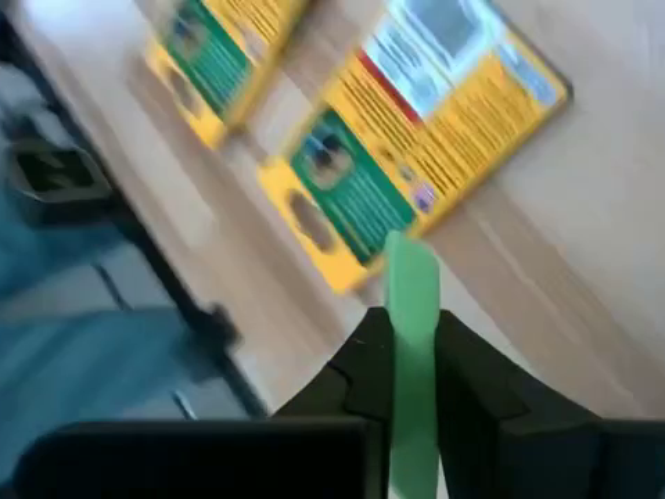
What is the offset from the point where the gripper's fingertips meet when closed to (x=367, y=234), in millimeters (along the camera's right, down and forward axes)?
(-4, -25, 75)

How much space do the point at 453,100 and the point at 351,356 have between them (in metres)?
0.110

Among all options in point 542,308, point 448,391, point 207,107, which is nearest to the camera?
point 448,391

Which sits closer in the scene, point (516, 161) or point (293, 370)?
point (516, 161)

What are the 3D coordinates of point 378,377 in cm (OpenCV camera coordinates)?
(0.7, 2.0, 7.0)

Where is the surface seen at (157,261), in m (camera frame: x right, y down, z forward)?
(-0.110, 0.007, 0.293)

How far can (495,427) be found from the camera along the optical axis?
5.8cm

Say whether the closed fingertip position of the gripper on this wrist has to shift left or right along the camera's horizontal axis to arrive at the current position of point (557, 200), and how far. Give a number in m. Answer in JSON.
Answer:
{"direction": "right", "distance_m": 0.058}

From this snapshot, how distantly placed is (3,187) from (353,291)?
0.216m

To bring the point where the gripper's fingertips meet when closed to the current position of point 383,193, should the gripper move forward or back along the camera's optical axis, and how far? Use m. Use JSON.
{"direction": "forward", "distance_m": 0.068}

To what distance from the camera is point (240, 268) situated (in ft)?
0.813

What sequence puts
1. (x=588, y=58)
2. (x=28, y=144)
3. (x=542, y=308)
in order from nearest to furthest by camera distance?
(x=588, y=58) < (x=542, y=308) < (x=28, y=144)

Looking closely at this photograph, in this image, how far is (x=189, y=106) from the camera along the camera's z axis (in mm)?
234

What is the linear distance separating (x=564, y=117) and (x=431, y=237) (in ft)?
0.211

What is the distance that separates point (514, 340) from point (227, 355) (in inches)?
6.49

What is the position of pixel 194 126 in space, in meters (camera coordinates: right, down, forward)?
(-0.070, -0.062, 0.235)

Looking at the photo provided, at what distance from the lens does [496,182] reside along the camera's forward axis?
15.9 cm

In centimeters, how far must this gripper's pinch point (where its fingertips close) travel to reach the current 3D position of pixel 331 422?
7.4

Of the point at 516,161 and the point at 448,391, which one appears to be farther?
the point at 516,161

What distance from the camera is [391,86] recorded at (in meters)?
0.166

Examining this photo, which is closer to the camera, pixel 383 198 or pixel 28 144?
pixel 383 198

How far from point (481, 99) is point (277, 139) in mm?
102

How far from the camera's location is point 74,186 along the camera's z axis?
28.1 cm

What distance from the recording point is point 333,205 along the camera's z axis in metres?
0.190

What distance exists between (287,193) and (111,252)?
0.566 ft

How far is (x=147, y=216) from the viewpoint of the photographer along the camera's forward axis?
290 mm

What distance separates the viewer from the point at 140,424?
37 millimetres
